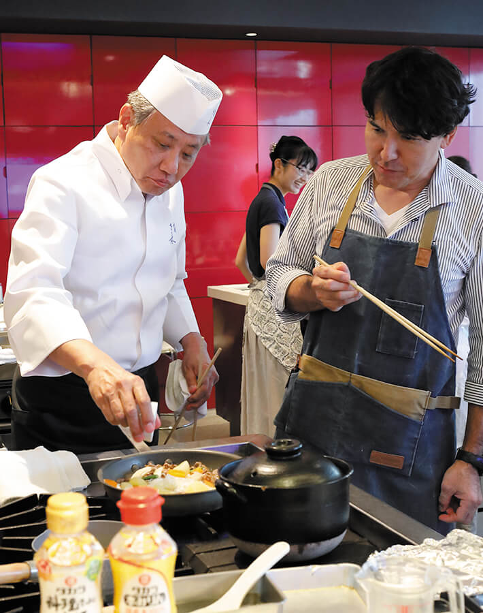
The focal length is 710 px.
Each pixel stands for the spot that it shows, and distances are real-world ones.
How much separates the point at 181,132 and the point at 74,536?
3.91ft

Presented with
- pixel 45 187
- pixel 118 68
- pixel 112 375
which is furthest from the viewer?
pixel 118 68

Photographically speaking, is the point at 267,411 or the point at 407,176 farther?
the point at 267,411

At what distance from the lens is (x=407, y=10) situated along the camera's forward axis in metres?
5.64

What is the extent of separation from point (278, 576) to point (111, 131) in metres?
1.28

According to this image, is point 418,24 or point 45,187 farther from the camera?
point 418,24

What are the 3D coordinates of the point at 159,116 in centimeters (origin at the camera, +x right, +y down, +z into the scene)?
(-19, -45, 167)

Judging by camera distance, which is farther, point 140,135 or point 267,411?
point 267,411

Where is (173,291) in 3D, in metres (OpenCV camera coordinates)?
(-0.19, -0.04, 1.99)

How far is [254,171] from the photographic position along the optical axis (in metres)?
5.89

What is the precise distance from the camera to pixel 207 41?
5.64 metres

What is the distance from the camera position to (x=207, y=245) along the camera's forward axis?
18.9 ft

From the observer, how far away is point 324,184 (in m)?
1.85

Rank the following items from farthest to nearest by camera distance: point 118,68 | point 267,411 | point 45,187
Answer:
point 118,68 → point 267,411 → point 45,187

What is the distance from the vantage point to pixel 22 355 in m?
1.48

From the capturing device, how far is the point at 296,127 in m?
5.94

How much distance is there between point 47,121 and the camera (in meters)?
5.35

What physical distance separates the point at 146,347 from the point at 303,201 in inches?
22.3

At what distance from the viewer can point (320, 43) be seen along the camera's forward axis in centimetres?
593

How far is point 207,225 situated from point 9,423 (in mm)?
3303

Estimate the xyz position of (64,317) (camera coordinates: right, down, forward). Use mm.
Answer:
(-354, 22, 1416)

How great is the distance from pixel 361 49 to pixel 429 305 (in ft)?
16.2

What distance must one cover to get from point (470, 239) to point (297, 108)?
178 inches
